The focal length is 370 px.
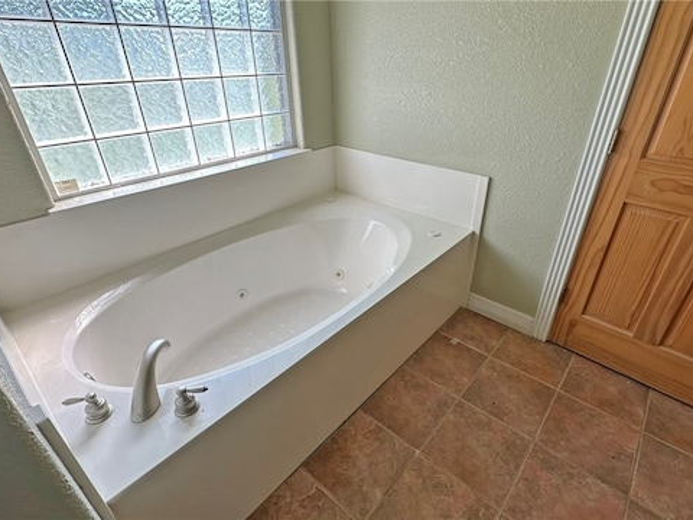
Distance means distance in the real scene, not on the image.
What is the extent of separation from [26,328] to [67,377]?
358 mm

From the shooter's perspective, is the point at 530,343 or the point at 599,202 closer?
the point at 599,202

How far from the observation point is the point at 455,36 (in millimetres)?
1567

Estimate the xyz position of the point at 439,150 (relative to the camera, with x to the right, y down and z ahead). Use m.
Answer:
(0.48, -0.55, 1.83)

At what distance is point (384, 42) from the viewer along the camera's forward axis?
1822mm

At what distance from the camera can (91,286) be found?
5.02ft

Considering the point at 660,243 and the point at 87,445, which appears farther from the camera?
the point at 660,243

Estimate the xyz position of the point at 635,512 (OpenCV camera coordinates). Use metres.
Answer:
(0.95, 0.83, 1.13)

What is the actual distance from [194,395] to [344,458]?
635 millimetres

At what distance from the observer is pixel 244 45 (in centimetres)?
183

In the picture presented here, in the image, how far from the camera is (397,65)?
1.82 metres

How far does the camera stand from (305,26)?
1.93 meters

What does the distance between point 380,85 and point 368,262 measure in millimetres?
948

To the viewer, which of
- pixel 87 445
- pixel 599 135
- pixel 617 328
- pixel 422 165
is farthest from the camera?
pixel 422 165

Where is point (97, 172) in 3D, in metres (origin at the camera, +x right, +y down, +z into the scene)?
(-0.99, -0.35, 1.56)

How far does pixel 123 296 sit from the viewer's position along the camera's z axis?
150 cm

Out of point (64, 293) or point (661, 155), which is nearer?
point (661, 155)

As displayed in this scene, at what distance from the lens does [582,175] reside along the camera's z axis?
142cm

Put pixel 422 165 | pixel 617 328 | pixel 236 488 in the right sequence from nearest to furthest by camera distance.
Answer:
pixel 236 488 < pixel 617 328 < pixel 422 165

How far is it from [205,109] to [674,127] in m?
1.91

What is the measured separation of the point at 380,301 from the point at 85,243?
1.16m

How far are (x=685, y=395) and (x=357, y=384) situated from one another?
140 cm

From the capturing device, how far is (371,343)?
1449mm
